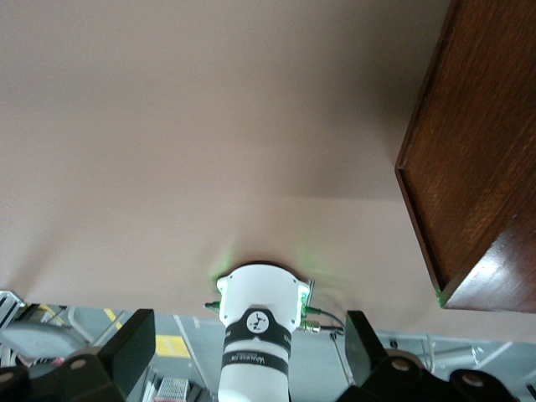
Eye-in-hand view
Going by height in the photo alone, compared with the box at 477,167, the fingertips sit lower.
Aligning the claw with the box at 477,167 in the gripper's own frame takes 17.5 centimetres right and 8.3 centimetres up.
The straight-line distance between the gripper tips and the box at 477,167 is 21.8 centimetres.
